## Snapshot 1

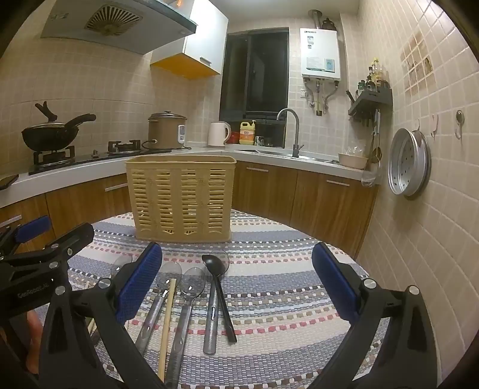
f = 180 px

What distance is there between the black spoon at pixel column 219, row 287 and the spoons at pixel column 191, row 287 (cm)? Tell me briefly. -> Around 3.9 cm.
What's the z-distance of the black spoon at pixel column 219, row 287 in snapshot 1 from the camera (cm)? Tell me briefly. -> Close to 21.8 cm.
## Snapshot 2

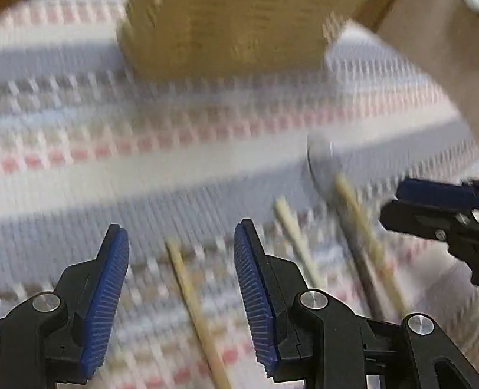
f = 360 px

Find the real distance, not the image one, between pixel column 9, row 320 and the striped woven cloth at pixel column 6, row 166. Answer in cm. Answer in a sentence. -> My estimate is 12.6 cm.
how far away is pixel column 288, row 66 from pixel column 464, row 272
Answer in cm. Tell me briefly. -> Somewhere around 23.6 cm.
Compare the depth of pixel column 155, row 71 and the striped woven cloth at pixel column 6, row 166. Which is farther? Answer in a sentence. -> Pixel column 155, row 71 lies farther out.
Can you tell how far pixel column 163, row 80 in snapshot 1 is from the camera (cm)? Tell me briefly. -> Maybe 122.0 cm.
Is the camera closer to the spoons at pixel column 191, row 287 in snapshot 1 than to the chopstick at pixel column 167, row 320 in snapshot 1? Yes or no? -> no
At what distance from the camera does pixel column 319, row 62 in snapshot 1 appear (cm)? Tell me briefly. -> Looks like 113.8 cm.
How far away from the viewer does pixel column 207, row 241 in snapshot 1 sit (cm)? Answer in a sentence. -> The camera is 32.8 cm from pixel column 207, row 241 in snapshot 1.
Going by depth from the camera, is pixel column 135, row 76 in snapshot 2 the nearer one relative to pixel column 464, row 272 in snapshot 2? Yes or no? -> yes
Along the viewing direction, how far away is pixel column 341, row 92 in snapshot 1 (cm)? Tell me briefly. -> Depth: 123.1 cm.
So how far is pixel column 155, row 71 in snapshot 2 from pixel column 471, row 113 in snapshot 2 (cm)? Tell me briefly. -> Looks like 80.3 cm.
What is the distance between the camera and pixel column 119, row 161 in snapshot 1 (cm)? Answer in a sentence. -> It's about 54.8 cm away.
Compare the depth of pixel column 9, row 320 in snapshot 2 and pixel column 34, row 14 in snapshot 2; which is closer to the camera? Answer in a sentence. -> I'd say pixel column 9, row 320 in snapshot 2.
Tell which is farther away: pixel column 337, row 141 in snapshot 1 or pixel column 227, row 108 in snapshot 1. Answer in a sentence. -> Pixel column 227, row 108 in snapshot 1 is deeper.
